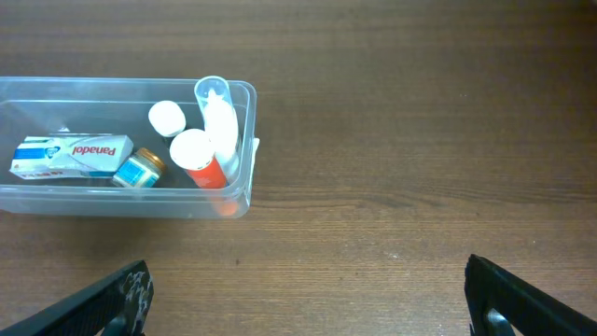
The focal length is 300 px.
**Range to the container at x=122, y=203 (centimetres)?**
Maybe 30.6 cm.

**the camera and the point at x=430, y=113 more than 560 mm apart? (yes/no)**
no

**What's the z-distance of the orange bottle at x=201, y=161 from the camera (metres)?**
Somewhere near 0.238 m.

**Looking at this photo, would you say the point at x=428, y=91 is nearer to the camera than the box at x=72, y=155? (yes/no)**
no

